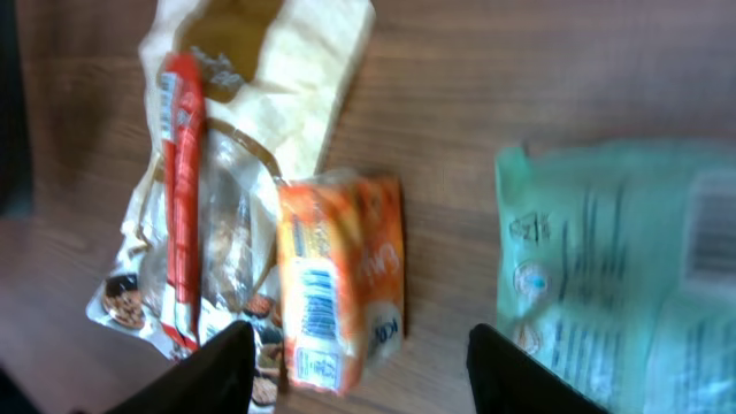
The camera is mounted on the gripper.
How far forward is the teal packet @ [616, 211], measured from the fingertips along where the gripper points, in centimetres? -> 2.0 centimetres
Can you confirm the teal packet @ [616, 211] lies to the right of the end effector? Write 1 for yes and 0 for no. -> 1
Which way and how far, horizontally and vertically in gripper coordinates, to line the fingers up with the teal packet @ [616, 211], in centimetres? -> Right 6.9 centimetres, up 2.8 centimetres
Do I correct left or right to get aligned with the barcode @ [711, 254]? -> Right
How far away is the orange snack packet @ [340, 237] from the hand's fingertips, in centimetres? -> 3.9 centimetres
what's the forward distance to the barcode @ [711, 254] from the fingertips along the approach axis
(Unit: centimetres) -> 0.7 centimetres
